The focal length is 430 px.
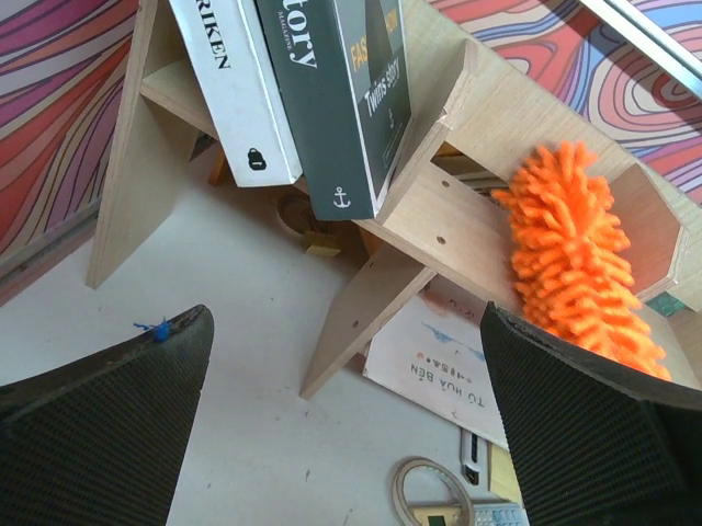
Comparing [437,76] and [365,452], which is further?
[365,452]

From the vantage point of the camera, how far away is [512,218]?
1.201ft

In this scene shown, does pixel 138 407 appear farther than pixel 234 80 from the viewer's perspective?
No

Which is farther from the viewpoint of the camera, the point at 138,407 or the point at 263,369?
the point at 263,369

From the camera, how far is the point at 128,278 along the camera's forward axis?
1.519ft

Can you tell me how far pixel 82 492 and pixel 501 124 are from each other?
39.2 cm

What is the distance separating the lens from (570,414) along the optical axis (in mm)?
88

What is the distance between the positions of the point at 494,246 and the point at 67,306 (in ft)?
1.339

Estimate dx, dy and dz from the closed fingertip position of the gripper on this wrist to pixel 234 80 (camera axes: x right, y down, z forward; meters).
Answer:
(-0.057, -0.110, 0.068)

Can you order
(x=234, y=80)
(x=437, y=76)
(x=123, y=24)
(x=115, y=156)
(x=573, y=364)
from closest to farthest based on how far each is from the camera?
1. (x=573, y=364)
2. (x=234, y=80)
3. (x=115, y=156)
4. (x=437, y=76)
5. (x=123, y=24)

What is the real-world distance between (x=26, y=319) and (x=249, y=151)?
30.3cm

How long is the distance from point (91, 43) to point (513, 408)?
457 millimetres

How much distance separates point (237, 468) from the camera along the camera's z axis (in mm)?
397

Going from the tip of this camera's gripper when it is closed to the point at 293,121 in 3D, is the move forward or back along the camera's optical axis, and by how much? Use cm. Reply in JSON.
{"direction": "forward", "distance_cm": 8.6}

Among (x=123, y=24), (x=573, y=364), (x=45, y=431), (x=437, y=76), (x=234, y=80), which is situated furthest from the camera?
(x=123, y=24)

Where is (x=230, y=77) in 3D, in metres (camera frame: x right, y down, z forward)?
(-0.061, -0.094, 0.217)

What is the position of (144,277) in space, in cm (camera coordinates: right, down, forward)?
(-22.8, 1.7, 47.3)

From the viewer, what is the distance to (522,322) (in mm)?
123

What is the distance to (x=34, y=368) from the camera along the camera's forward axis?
367 mm

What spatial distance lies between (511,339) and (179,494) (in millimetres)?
353

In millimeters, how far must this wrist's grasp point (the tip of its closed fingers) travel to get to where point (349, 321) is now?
308

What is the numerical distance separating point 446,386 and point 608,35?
542mm

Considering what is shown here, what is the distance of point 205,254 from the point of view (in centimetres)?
53.5

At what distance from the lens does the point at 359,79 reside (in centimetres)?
23.4

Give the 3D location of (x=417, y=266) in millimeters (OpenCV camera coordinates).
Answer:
(53, 3, 345)

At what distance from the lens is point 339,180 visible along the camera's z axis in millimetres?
254

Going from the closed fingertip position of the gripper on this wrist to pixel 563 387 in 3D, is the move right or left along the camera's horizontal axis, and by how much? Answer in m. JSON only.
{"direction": "right", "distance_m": 0.047}
